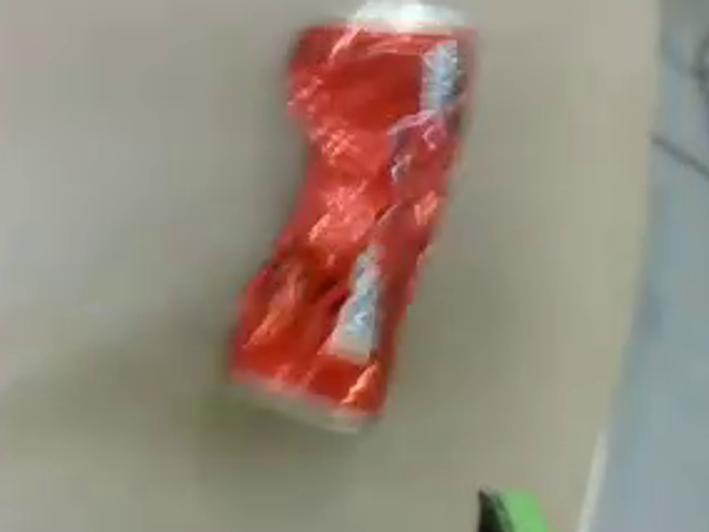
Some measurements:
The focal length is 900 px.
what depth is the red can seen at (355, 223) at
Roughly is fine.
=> 27 cm
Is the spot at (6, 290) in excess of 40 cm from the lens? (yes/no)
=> no
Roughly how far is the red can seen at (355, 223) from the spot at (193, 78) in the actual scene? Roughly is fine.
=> 8 cm
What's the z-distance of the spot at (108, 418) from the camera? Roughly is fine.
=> 29 cm
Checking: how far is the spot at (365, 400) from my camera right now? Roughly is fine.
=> 26 cm
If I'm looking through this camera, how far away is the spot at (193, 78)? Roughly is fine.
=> 29 cm
